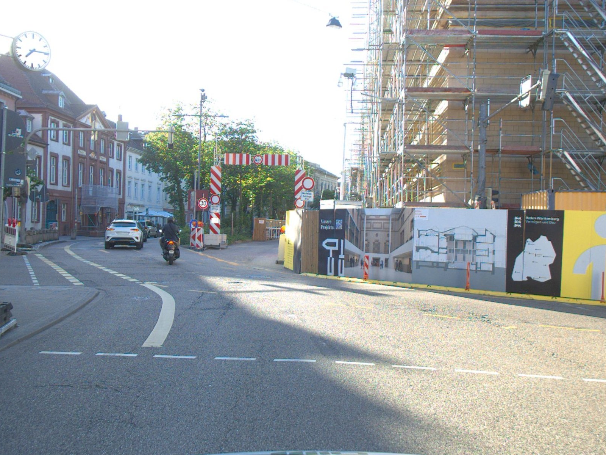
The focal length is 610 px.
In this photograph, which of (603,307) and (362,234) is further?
(362,234)

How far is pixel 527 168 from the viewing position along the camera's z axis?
78.2ft

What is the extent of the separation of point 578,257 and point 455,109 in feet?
36.3

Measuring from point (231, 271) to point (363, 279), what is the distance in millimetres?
4363

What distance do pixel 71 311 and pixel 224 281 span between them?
6086 millimetres

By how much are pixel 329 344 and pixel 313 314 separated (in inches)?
113

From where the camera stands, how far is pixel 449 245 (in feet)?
52.9

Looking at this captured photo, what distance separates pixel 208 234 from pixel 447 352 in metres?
28.7

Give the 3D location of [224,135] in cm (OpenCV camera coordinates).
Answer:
(-673, -749, 5244)

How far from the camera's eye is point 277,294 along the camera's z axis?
534 inches

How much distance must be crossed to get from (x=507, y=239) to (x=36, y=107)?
49.0m

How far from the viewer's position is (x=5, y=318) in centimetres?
799

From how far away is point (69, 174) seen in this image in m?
59.1

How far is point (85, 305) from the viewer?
11526 mm

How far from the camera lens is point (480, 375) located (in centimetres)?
666

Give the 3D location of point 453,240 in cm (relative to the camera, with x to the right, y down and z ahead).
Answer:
(393, 34, 1611)

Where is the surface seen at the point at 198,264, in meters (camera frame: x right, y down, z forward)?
(-3.80, 1.27, 22.18)

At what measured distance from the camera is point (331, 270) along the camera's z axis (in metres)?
18.9

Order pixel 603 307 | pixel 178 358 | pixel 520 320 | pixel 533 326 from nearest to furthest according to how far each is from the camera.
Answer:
pixel 178 358 → pixel 533 326 → pixel 520 320 → pixel 603 307

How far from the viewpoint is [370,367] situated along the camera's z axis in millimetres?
6664

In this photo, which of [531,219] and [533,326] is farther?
[531,219]

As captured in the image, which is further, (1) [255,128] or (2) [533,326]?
(1) [255,128]

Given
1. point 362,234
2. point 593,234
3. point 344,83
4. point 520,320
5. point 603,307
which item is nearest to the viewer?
point 520,320
